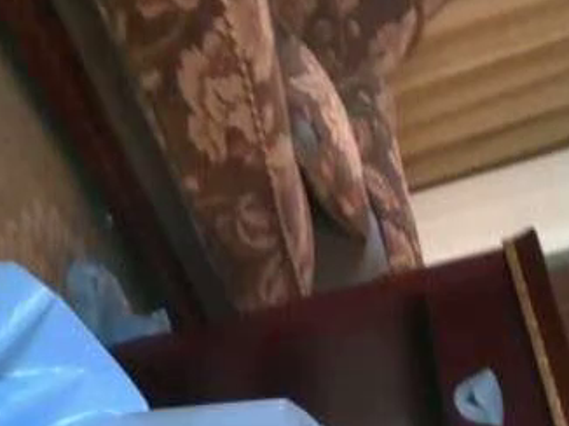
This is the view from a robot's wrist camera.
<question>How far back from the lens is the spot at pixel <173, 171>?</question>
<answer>It's 40.6 in away.</answer>
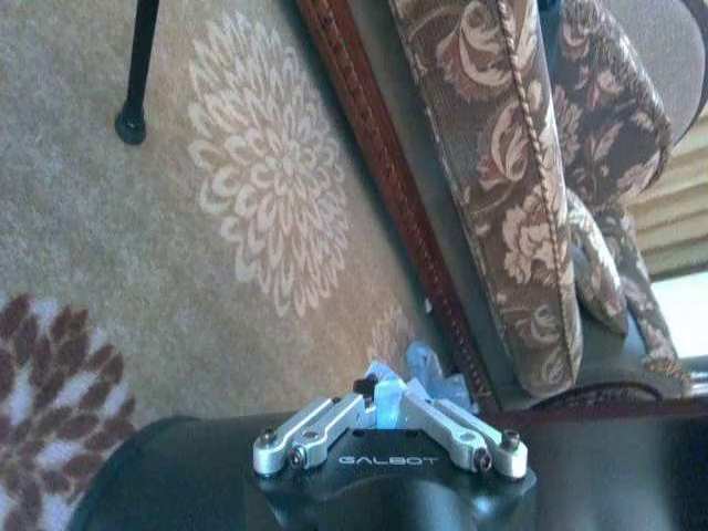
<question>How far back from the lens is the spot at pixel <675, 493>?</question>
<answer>It's 22.1 in away.</answer>
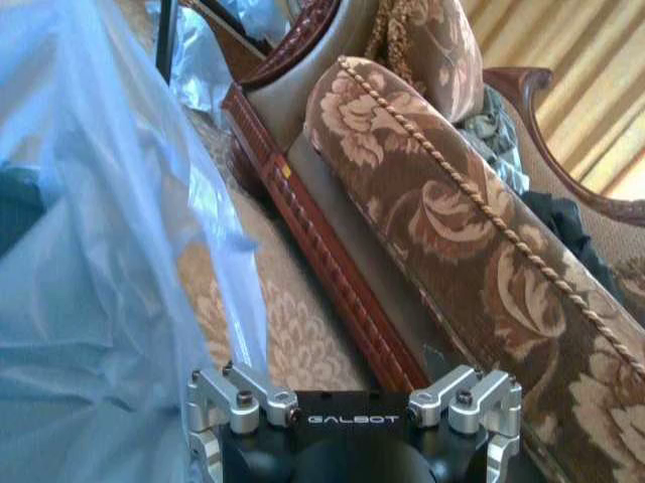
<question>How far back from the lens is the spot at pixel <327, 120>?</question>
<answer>It's 28.4 in away.</answer>
